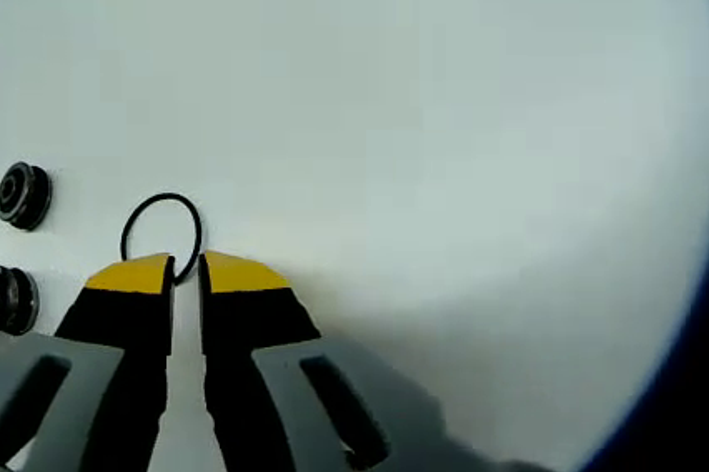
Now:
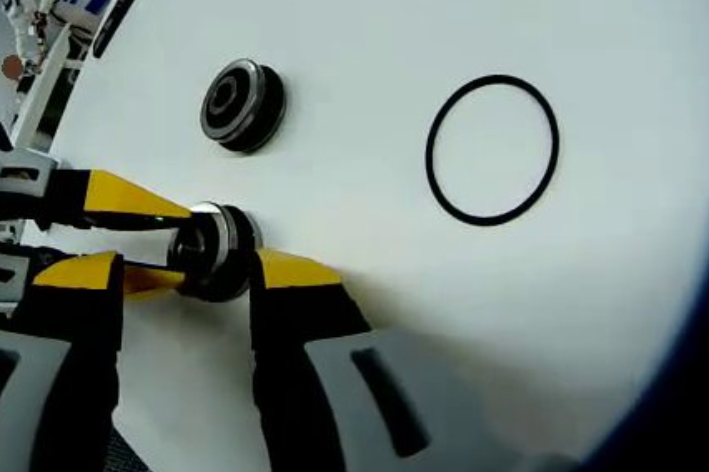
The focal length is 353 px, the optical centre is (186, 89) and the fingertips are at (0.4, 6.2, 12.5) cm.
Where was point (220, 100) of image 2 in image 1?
[6, 192]
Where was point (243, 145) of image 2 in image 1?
[22, 225]
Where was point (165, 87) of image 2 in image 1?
out of view
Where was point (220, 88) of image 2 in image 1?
[6, 183]
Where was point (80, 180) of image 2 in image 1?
out of view
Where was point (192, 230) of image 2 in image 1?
out of view
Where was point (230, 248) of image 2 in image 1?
[14, 296]
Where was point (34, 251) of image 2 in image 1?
out of view
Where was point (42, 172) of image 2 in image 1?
out of view
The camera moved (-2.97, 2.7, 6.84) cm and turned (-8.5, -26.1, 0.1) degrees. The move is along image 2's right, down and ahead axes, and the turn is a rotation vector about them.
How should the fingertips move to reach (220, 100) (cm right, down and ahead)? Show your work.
Same point in image 1: (6, 192)
Lens distortion: too large to triangulate
Depth ≈ 16.6 cm
Right of the camera = (x − centre x) × depth / focal length = (220 − 186) × 16.6 / 353 = 1.6 cm
Down from the camera = (y − centre y) × depth / focal length = (100 − 89) × 16.6 / 353 = 0.5 cm
Offset = (right, down, depth) − fingertips = (1.6, 0.5, 16.6) − (0.4, 6.2, 12.5) = (1.2, -5.7, 4.1) cm
If I closed now, would that point be between the fingertips? no
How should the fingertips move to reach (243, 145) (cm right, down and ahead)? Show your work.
Same point in image 1: (22, 225)
Lens distortion: too large to triangulate
Depth ≈ 15.7 cm
Right of the camera = (x − centre x) × depth / focal length = (243 − 186) × 15.7 / 353 = 2.5 cm
Down from the camera = (y − centre y) × depth / focal length = (145 − 89) × 15.7 / 353 = 2.5 cm
Offset = (right, down, depth) − fingertips = (2.5, 2.5, 15.7) − (0.4, 6.2, 12.5) = (2.1, -3.7, 3.2) cm
If I closed now, would that point be between the fingertips? no
